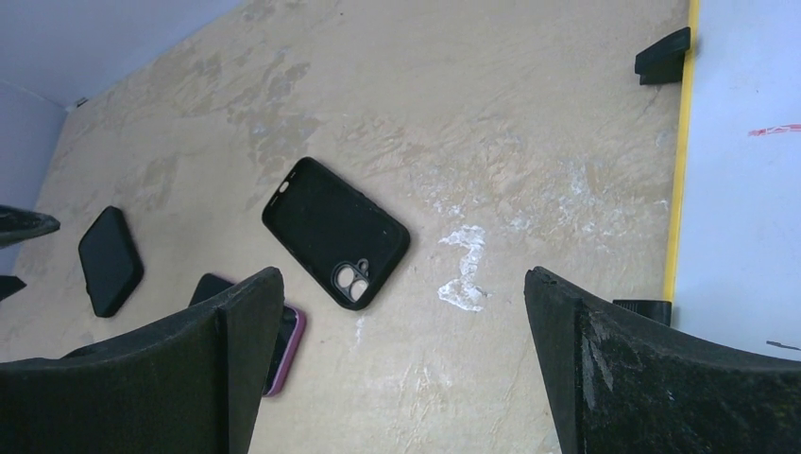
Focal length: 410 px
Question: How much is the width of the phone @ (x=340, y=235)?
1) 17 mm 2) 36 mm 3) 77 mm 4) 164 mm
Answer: 3

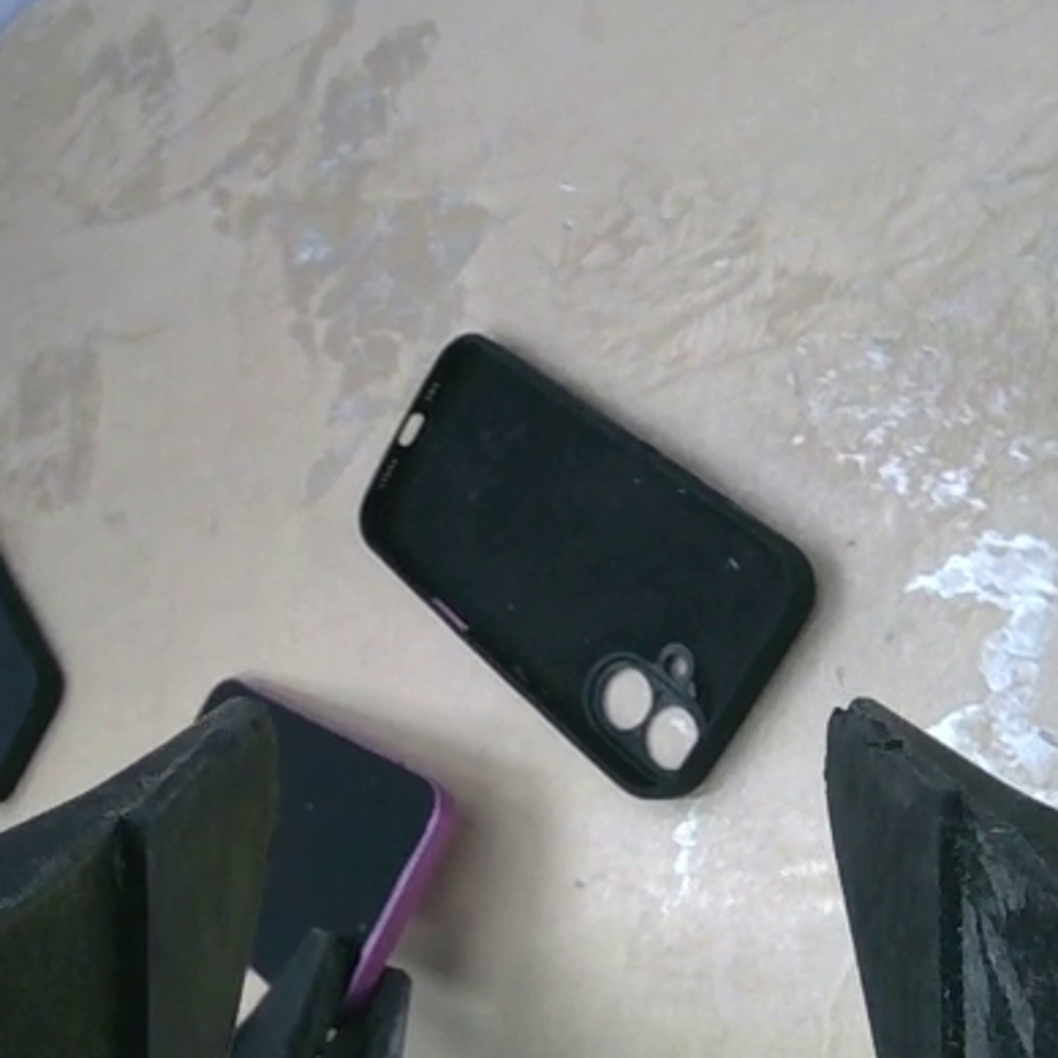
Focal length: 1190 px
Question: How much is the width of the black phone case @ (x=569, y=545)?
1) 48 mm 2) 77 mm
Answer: 2

